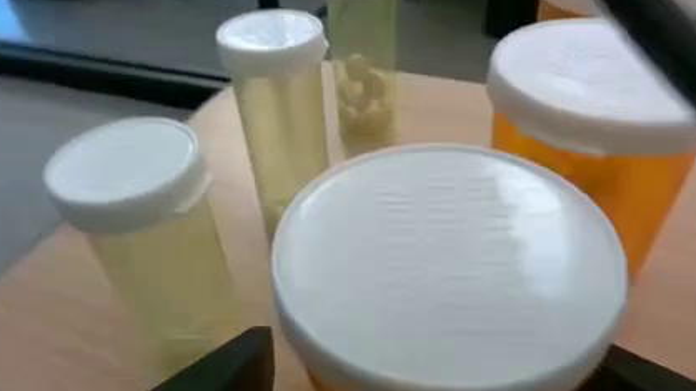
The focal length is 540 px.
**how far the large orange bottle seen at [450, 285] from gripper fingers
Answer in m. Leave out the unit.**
0.037

